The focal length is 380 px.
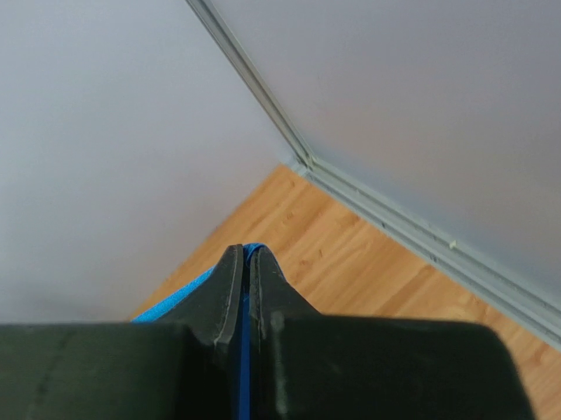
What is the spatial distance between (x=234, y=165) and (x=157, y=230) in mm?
232

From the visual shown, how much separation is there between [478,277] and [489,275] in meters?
0.015

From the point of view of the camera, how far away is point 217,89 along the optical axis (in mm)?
768

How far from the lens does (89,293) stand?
81.7cm

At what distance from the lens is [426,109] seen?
0.448 m

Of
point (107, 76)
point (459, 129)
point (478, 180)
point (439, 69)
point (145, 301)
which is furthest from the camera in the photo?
point (145, 301)

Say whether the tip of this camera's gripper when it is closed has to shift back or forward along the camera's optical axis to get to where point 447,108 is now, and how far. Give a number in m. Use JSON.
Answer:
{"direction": "forward", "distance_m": 0.267}

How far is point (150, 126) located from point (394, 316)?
1.836 feet

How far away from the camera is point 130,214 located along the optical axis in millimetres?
784

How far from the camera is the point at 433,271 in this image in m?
0.626

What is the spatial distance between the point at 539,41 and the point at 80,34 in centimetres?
61.7

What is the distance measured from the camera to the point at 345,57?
483 mm

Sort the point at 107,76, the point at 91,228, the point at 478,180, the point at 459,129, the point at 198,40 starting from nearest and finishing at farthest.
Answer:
the point at 459,129 < the point at 478,180 < the point at 107,76 < the point at 198,40 < the point at 91,228

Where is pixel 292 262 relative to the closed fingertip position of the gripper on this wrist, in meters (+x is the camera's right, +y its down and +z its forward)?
(0.037, 0.089, 0.617)

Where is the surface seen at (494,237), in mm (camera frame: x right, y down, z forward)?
(305, 40, 570)

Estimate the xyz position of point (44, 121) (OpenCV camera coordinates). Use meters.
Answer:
(-0.409, -0.154, 0.612)

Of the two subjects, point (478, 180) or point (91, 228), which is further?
point (91, 228)

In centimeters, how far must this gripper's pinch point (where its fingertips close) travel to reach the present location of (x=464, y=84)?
31.9

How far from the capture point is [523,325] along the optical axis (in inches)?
20.96

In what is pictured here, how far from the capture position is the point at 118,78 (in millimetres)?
649

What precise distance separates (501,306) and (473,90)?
0.340 m

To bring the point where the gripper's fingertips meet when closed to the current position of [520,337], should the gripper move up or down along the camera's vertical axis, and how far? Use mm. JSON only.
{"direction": "down", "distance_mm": 153}

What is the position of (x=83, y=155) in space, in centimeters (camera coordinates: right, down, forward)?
(-37.1, -10.3, 67.5)

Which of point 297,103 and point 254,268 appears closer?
point 254,268

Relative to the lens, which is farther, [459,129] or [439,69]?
[459,129]

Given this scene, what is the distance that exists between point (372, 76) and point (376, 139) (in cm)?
15.1

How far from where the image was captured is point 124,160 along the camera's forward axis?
724 mm
